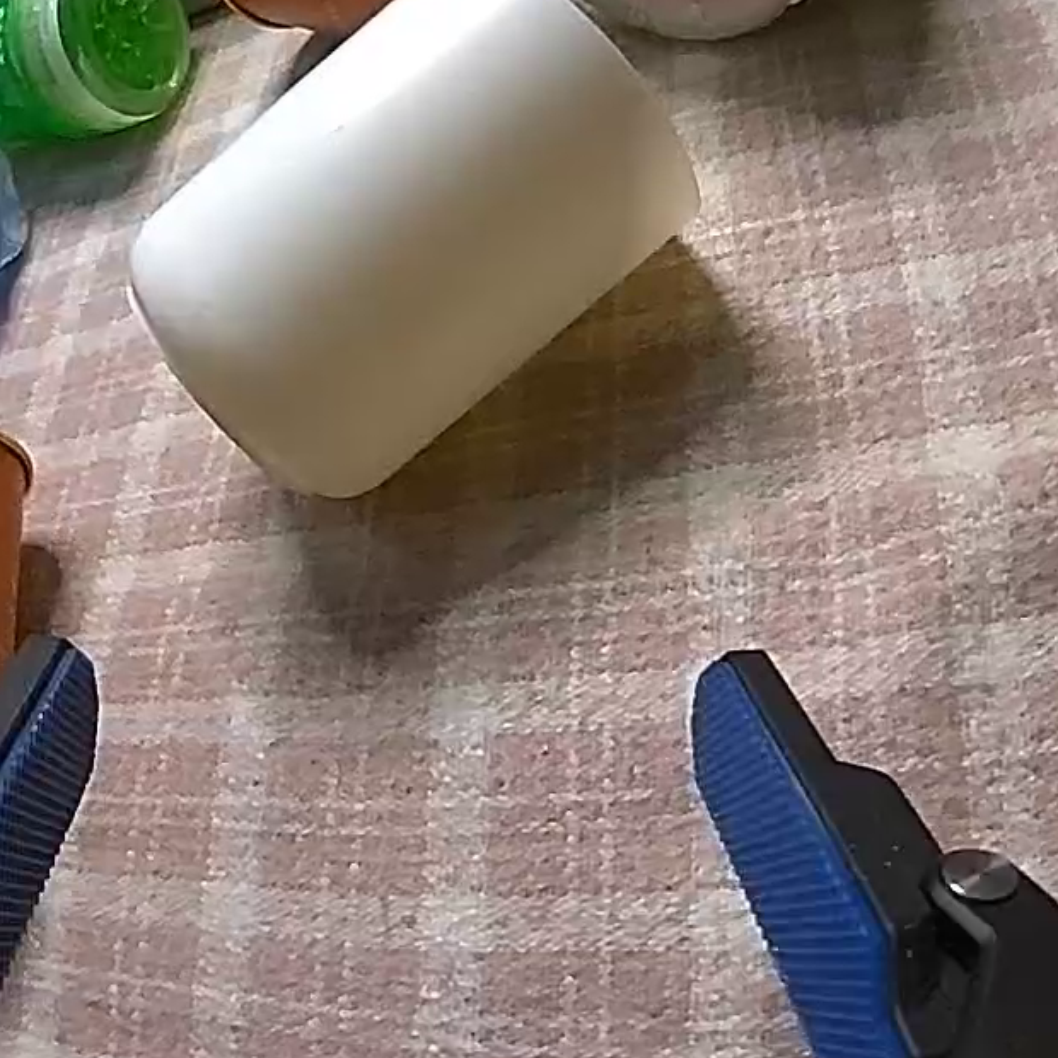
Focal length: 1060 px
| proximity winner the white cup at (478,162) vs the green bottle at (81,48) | the white cup |
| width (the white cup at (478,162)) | 67 mm |
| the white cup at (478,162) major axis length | 94 mm |
